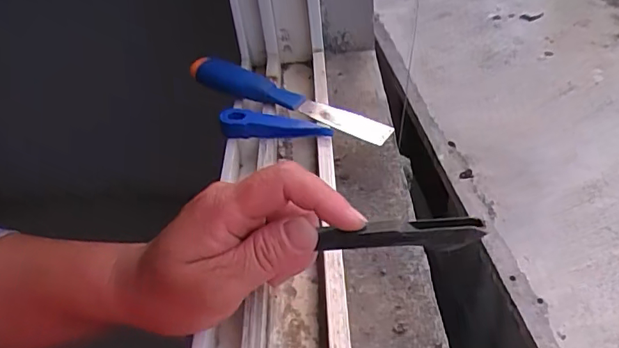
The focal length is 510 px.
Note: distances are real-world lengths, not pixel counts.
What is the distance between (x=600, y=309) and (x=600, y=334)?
0.343ft

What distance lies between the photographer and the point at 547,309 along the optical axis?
2.211 metres

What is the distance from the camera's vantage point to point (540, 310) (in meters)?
2.222

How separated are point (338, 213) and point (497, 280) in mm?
2404

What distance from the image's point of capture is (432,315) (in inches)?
11.46

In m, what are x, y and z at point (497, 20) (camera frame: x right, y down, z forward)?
(0.971, -0.796, 2.645)

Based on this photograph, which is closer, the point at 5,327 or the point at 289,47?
the point at 5,327

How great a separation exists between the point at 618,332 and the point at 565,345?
0.664 ft

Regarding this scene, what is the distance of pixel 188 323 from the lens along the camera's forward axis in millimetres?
241

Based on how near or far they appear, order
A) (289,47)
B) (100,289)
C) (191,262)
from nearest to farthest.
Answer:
(191,262) → (100,289) → (289,47)

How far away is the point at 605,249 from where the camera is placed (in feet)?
7.367

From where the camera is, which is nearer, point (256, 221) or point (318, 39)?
point (256, 221)

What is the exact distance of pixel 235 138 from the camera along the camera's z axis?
0.382 m

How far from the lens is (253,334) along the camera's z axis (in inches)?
10.14

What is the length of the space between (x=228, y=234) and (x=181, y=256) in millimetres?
23

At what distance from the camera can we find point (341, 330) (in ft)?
0.844

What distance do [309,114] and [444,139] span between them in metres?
2.467

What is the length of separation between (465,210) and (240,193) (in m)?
2.565

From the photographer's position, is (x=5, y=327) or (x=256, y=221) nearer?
(x=256, y=221)

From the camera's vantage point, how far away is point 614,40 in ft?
8.153

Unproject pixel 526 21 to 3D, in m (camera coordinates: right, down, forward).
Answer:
(1.087, -0.764, 2.562)

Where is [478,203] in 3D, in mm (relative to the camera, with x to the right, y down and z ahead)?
(868, 149, 2626)

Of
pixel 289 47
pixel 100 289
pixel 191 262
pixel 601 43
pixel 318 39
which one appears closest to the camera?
pixel 191 262
